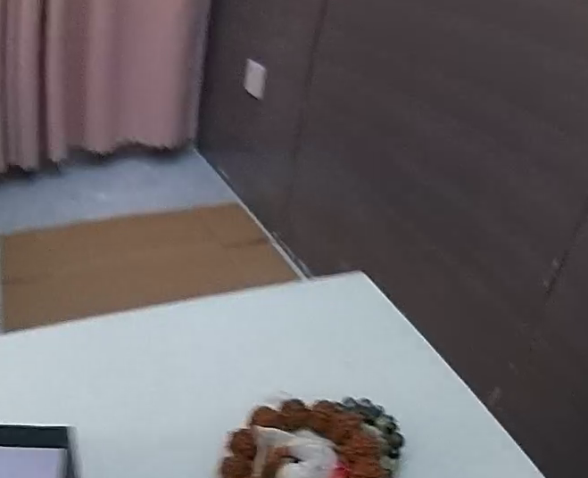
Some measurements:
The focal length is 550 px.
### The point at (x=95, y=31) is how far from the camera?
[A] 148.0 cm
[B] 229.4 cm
A

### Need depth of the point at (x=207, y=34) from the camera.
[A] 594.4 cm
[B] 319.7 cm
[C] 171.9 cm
C

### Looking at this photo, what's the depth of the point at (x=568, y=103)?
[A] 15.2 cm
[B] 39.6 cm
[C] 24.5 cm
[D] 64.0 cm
D

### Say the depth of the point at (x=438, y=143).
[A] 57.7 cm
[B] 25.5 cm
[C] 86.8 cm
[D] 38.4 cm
C

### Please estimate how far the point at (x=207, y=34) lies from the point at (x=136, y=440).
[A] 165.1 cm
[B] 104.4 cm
A

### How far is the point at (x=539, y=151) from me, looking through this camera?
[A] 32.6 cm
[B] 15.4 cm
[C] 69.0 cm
C

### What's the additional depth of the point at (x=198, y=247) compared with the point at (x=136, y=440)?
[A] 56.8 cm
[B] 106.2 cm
B

